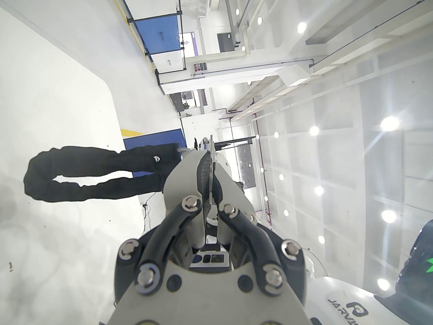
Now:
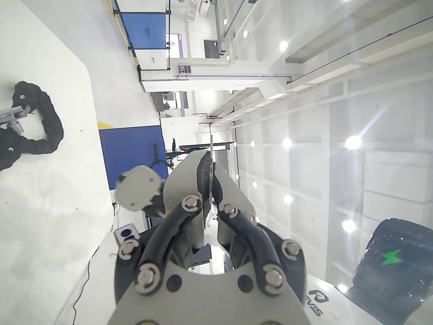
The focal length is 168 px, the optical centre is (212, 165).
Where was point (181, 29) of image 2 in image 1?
[194, 27]
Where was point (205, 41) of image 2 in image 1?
[219, 35]
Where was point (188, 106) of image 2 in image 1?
[207, 103]
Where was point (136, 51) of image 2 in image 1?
[152, 56]
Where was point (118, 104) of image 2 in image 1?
[140, 110]
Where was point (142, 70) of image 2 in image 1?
[160, 73]
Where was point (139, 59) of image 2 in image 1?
[156, 63]
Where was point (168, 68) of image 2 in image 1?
[184, 68]
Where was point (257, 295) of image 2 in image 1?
on the gripper
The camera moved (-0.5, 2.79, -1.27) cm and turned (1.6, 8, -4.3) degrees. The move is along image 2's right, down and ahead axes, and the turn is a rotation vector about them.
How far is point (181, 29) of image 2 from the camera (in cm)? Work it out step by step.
In image 1: (194, 27)
Lens distortion: too large to triangulate
Depth by eye ≈ 531.2 cm
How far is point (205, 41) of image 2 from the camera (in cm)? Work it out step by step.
In image 1: (219, 35)
Lens distortion: too large to triangulate
Depth by eye ≈ 548.8 cm
